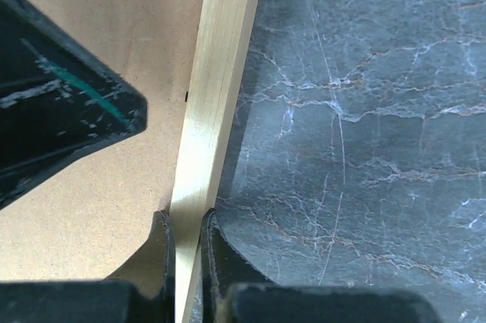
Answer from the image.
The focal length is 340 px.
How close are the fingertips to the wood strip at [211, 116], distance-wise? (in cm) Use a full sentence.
Distance from the claw tips to the wood strip at [211, 116] is estimated at 4.9 cm.

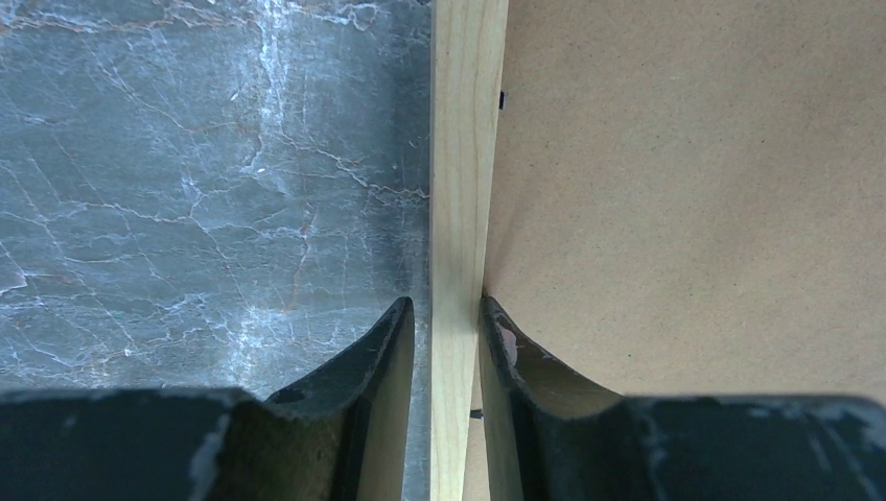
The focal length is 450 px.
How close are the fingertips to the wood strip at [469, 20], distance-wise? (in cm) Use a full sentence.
Distance from the claw tips to the wood strip at [469, 20] is estimated at 8.6 cm.

